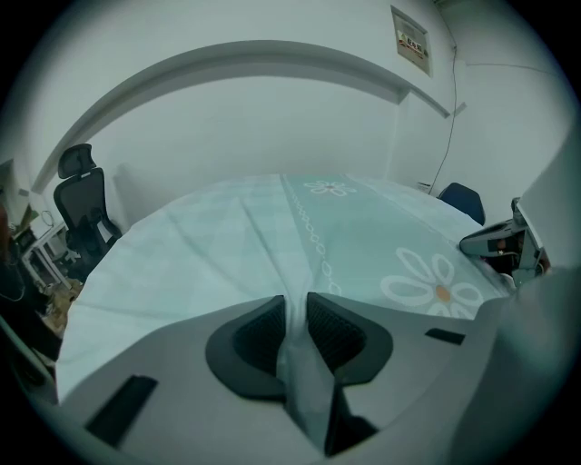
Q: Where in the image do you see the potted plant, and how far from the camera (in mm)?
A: No potted plant visible.
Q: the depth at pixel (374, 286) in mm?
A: 114 mm.
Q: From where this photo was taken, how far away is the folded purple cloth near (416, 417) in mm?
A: Not in view.
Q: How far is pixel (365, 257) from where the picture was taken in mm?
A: 146 mm.
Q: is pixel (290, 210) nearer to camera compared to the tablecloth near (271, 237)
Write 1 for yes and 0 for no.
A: 0
